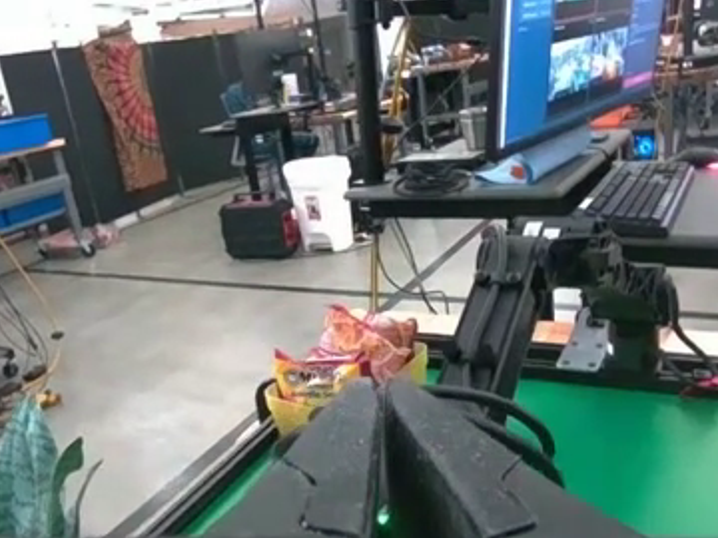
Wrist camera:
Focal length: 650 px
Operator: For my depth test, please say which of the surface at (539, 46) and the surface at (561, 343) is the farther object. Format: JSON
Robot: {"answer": "surface at (539, 46)"}
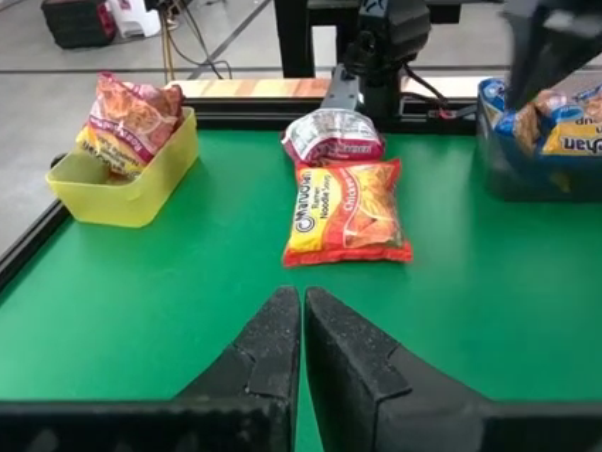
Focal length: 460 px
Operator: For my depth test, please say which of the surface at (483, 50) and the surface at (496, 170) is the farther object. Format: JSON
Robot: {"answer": "surface at (483, 50)"}
